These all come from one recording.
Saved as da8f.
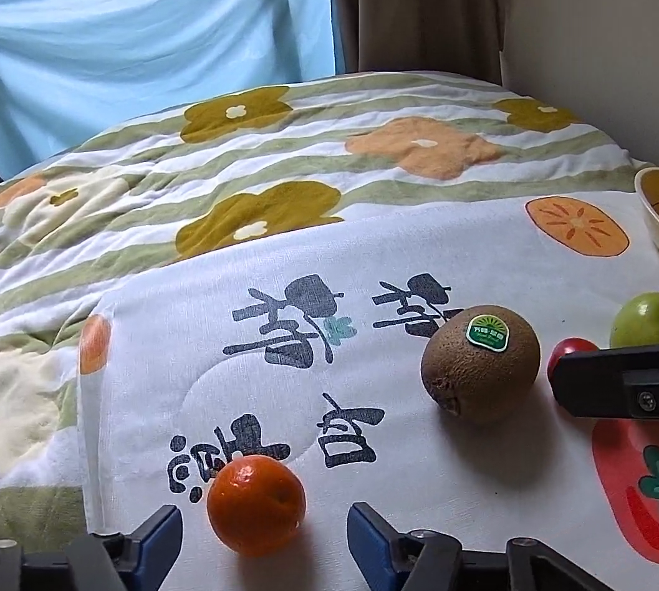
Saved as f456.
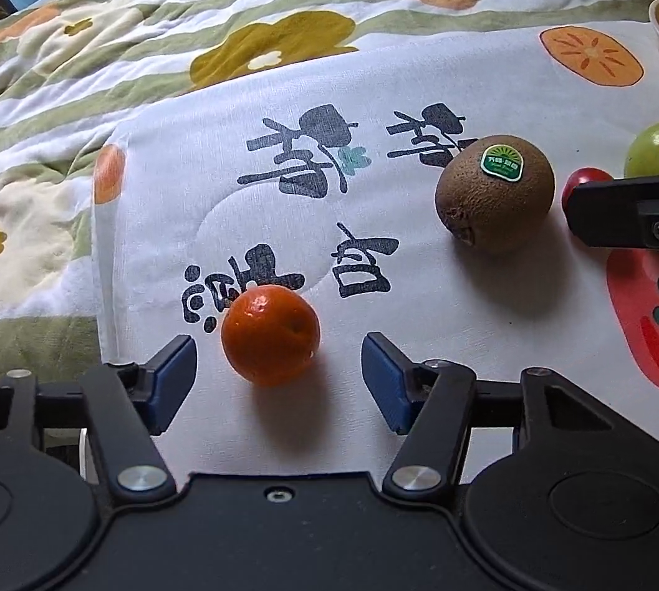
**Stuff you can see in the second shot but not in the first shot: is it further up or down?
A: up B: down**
B

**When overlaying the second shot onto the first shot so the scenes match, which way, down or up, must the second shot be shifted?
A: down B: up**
A

